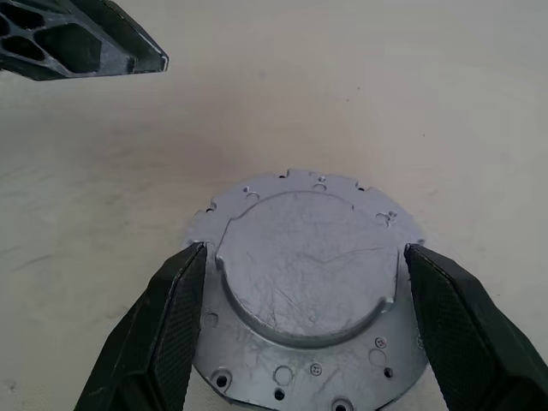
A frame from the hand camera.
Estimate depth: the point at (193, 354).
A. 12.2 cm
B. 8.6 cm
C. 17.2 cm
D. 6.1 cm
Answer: B.
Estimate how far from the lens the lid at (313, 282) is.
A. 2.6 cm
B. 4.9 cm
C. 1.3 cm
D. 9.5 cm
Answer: D.
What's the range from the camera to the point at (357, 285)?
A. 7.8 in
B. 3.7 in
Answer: B.
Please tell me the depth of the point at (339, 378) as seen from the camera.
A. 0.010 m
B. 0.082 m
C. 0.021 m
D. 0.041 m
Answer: B.
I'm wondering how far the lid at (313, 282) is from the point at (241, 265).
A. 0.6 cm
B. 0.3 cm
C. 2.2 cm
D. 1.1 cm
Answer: C.
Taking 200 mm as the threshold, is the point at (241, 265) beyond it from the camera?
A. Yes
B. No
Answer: B.
